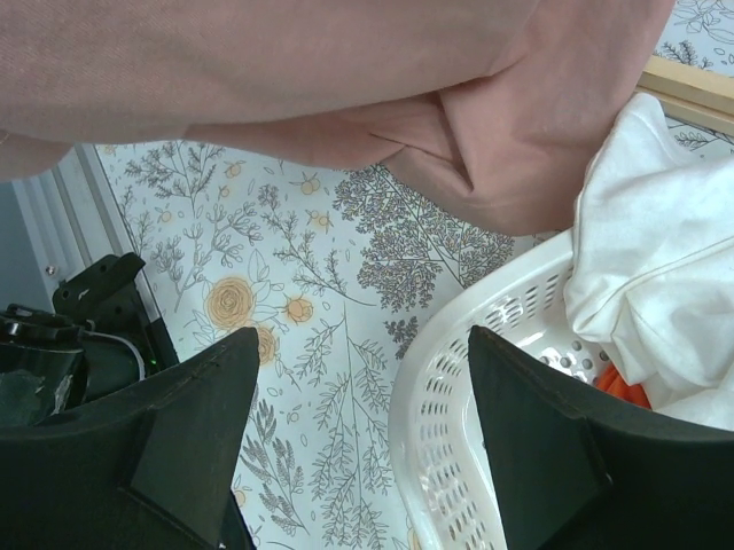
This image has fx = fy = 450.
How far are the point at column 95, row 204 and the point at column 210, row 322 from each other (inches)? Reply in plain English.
About 6.4 inches apart.
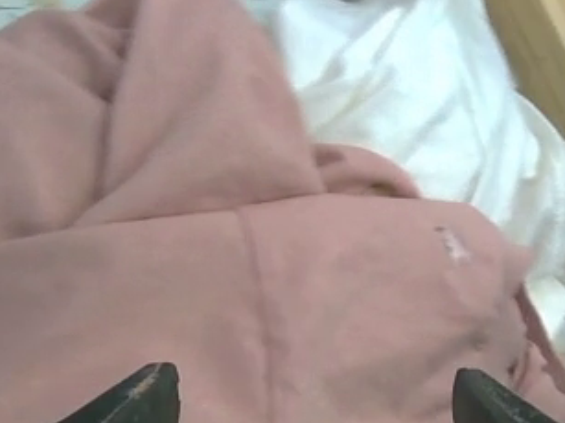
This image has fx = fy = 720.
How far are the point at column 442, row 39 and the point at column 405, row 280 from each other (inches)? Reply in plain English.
About 4.6 inches apart.
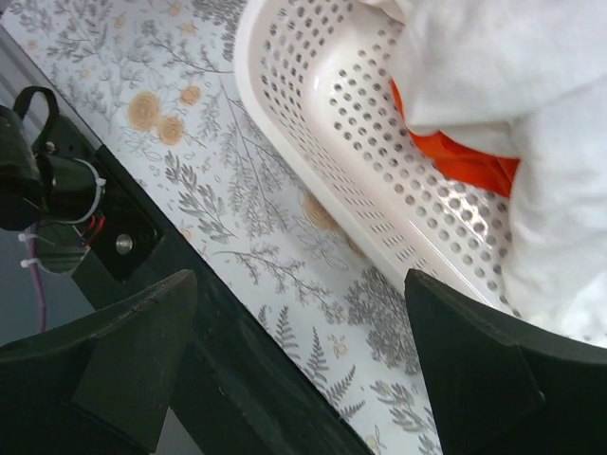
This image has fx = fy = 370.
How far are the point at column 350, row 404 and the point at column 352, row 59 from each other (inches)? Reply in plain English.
About 10.9 inches apart.
